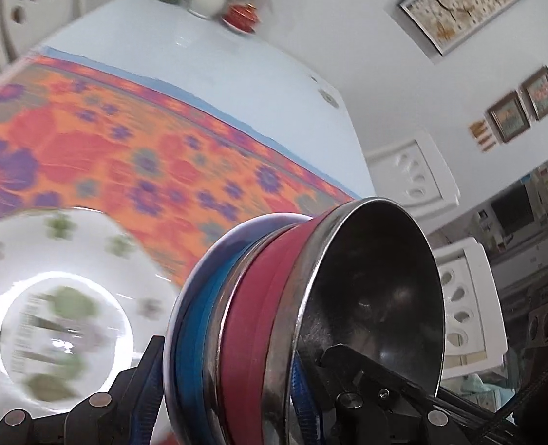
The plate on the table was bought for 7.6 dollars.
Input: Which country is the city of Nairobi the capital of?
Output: Nairobi is the capital of Kenya.
Input: Would you say the blue bowl seen at (x=196, y=331) sits under 2.3 inches away from the camera?
Output: No.
Input: At what distance from the camera does the floral cloth seen at (x=113, y=146) appear, in inches? No need to be exact.
Output: 12
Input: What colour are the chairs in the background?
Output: White
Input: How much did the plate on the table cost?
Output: The plate cost 7.6 dollars.
Input: What distance is there between the red bowl seen at (x=254, y=331) and the steel bowl seen at (x=371, y=321), in inches? No need to be exact.
Output: 4
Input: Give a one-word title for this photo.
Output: Tableware
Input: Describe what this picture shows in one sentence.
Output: A gripper holds nested bowls above a table with a floral cloth and a patterned plate, with chairs in the background.
